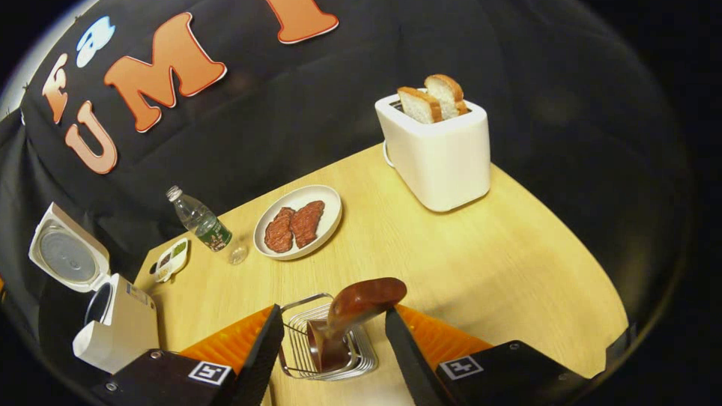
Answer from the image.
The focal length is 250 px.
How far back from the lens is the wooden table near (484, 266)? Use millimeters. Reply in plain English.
Roughly 271 mm.

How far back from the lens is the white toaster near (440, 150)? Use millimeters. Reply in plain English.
Roughly 279 mm.

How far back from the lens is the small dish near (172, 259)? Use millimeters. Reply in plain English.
Roughly 540 mm.

